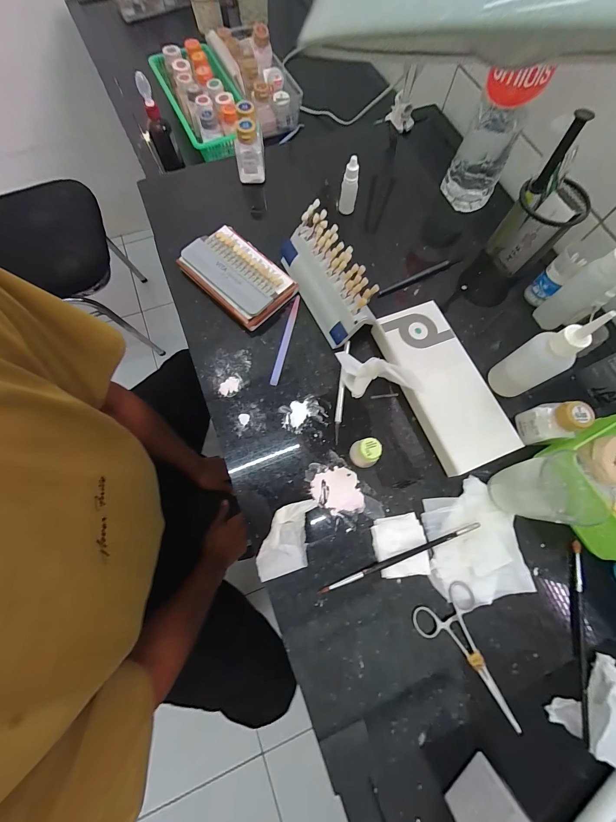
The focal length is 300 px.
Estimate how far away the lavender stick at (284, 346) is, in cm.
40.5
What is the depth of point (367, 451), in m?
0.330
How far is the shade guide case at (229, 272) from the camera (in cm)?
42.3
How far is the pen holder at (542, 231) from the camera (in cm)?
42.7
